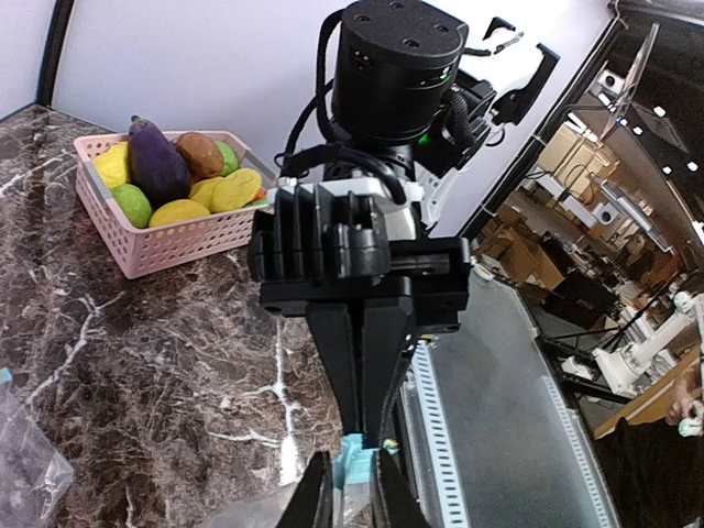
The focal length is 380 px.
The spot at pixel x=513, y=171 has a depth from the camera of 29.7 in.
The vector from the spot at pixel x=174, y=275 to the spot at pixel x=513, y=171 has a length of 27.5 in.
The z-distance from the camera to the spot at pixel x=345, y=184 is 4.2 in.
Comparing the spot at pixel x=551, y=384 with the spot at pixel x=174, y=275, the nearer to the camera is the spot at pixel x=174, y=275.
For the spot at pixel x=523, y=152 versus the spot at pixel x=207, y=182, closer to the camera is the spot at pixel x=207, y=182.
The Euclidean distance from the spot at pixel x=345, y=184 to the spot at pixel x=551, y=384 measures 31.0 in.
